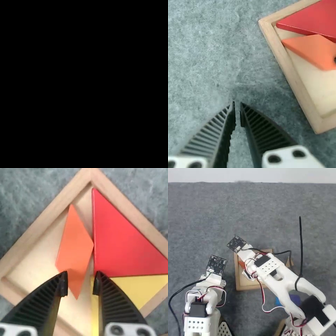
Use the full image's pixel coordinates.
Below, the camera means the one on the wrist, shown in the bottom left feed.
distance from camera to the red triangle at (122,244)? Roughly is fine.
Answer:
Estimated at 13 cm.
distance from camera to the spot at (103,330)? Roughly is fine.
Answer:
Estimated at 8 cm.
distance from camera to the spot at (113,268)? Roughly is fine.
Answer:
Estimated at 13 cm.
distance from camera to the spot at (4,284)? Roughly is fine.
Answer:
Estimated at 12 cm.
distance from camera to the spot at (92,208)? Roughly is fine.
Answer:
Estimated at 12 cm.
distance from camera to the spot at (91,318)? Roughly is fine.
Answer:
Estimated at 14 cm.
